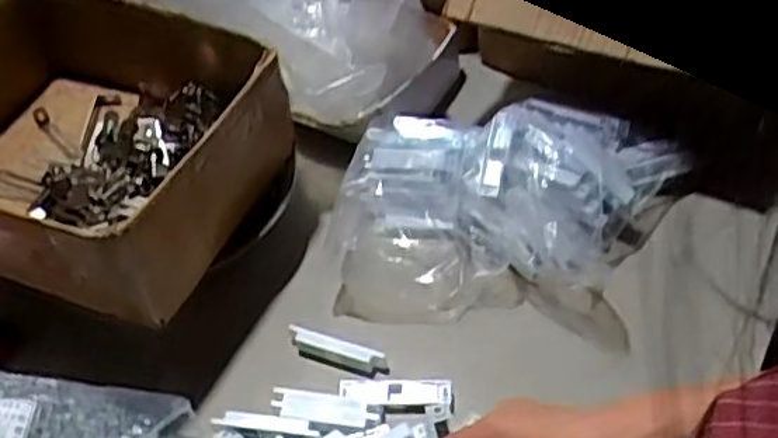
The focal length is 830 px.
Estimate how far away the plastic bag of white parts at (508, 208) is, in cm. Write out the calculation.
Edge pixels: (335, 203), (675, 203)
Physical size ≈ 32.9 cm
Size in the image = 675 − 335 = 340 px
Depth = focal length × physical size ÷ size in the image = 830 × 32.9 ÷ 340 = 80.3 cm
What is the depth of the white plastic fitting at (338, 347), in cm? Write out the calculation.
Edge pixels: (291, 337), (389, 369)
Physical size ≈ 9.1 cm
Size in the image = √((389 − 291)² + (369 − 337)²) = 103 px
Depth = focal length × physical size ÷ size in the image = 830 × 9.1 ÷ 103 = 73.3 cm
